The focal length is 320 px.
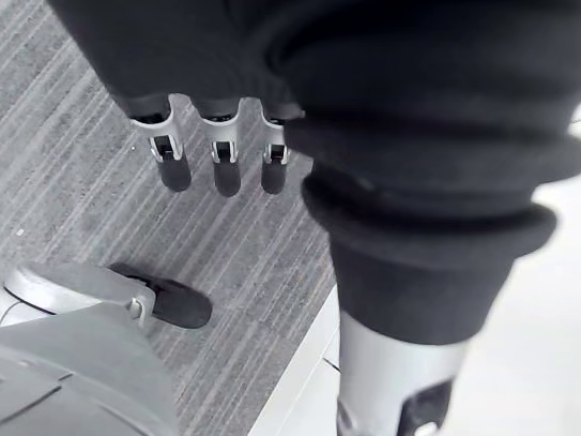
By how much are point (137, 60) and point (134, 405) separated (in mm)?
156

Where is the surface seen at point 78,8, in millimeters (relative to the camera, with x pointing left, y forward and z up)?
(42, 63, 41)

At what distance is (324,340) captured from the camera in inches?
22.64

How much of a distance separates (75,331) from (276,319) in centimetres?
41.2

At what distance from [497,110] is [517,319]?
343mm

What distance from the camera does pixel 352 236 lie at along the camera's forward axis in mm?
65

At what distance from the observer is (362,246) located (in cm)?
6.5

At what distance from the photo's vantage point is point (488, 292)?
0.069m

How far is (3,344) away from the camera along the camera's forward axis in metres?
0.158

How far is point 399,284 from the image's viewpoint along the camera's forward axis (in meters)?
0.066

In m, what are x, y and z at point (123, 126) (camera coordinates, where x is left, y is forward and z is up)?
(0.264, 0.513, 0.145)

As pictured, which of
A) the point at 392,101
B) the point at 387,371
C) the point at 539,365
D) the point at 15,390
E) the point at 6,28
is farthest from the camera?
the point at 6,28

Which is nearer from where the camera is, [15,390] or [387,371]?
[387,371]

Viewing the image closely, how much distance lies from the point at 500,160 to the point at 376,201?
2.1 cm

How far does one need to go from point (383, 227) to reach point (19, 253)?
23.25 inches

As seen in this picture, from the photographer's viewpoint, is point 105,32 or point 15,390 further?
point 15,390

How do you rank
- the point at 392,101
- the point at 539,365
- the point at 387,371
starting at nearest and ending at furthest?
the point at 392,101 < the point at 387,371 < the point at 539,365

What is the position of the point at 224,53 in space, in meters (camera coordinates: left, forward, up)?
(0.014, 0.070, 0.036)

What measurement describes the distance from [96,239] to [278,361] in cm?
37.3

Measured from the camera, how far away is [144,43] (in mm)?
72

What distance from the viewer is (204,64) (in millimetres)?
75

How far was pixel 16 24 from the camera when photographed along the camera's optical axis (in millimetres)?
472

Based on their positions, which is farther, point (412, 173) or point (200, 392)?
point (200, 392)
